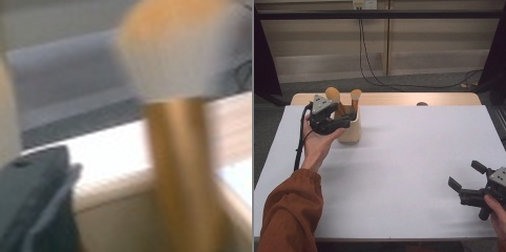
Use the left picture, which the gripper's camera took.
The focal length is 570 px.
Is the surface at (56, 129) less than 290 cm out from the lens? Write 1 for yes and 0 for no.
1

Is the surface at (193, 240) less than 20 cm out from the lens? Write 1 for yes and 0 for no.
1

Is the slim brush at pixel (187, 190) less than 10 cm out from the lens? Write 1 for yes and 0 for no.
0

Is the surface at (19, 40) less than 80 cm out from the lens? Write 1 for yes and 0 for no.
0

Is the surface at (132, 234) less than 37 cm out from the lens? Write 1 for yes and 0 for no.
1

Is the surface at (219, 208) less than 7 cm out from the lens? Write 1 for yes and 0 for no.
0

